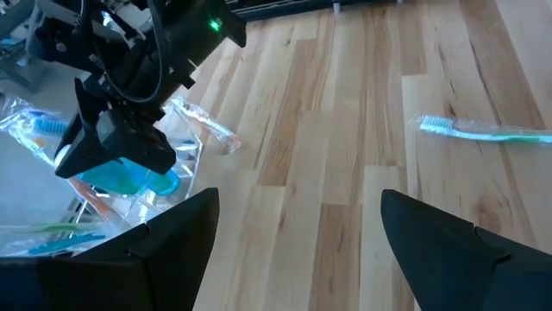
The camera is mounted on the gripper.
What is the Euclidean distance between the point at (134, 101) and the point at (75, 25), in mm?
64 mm
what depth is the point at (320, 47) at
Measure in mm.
460 mm
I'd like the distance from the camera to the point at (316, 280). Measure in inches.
10.3 in
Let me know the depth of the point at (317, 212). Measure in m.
0.300 m
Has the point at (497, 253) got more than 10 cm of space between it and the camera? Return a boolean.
false
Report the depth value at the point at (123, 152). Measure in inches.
7.6 in
